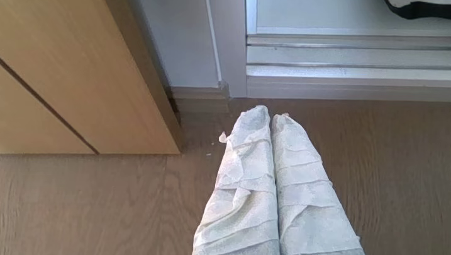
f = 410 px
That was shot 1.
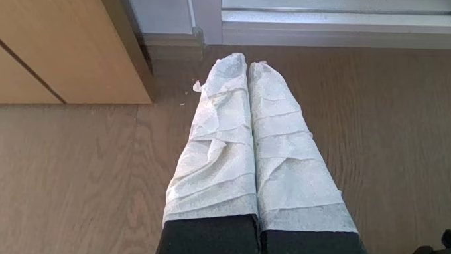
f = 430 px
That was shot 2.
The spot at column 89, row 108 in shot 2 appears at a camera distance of 78.1 cm.
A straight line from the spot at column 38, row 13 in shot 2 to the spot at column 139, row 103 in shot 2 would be 31.3 cm long.
